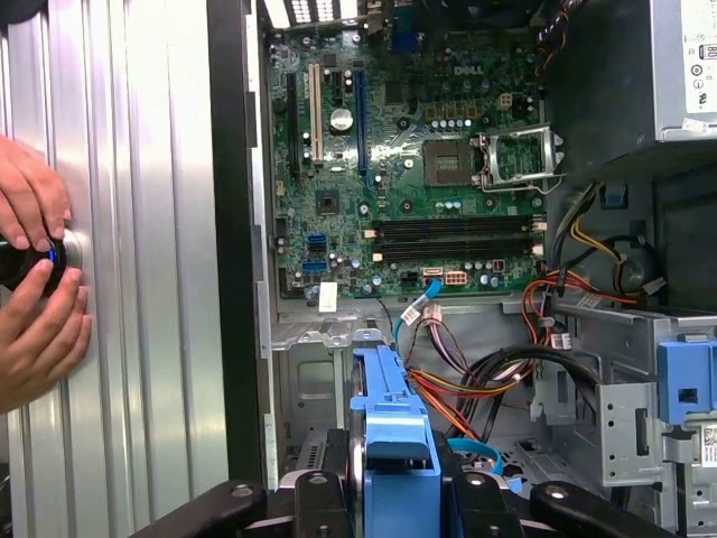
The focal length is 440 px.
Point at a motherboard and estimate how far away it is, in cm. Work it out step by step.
Location: (382, 118)
Endpoints: (404, 34), (410, 294)
Span in the image = √((410 - 404)² + (294 - 34)²) = 260 px
True span ≈ 23.1 cm
Depth = focal length × true span / span in the image = 440 × 23.1 / 260 = 39.1 cm
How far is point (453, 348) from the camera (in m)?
0.407
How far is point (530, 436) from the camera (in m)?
0.417
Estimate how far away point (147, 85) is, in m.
0.417
